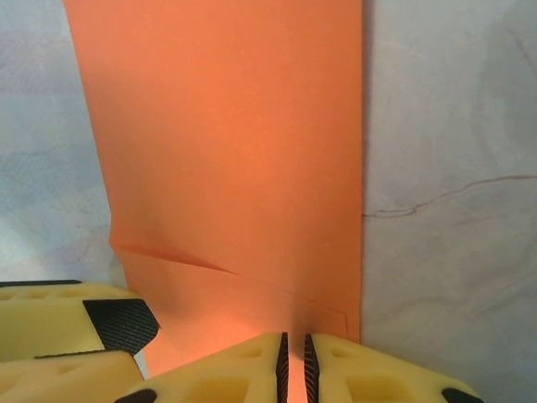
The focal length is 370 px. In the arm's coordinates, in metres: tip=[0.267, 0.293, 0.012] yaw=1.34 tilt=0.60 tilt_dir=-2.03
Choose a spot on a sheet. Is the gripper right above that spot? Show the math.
Sheet: at (232, 129)
Spot straight below the gripper: (302, 345)
Gap right in the image ≈ -0.018 m
Gap up in the image ≈ 0.054 m
Image right, in the arm's axes = (cos(yaw), sin(yaw)) = (cos(1.34), sin(1.34)) = (0.229, 0.973)
Image up, in the arm's axes = (-sin(yaw), cos(yaw)) = (-0.973, 0.229)
Move = gap right × image right + gap up × image up = -0.018 × (0.229, 0.973) + 0.054 × (-0.973, 0.229) = (-0.057, -0.005) m
Goal = tip + move = (0.267, 0.293) + (-0.057, -0.005) = (0.210, 0.288) m
Distance to move = √((-0.057)² + (-0.005)²) = 0.057 m
Lined up (within 0.02 m)? 0.057 ≥ 0.02, so no
